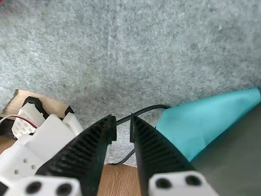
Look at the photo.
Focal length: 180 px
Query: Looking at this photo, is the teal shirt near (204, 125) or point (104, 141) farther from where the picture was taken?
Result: teal shirt near (204, 125)
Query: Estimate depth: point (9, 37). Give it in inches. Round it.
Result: 7
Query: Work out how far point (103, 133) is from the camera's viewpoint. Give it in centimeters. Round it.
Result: 11
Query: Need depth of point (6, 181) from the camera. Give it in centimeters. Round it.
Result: 18
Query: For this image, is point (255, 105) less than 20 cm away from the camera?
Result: yep
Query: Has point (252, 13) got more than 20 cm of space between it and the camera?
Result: nope
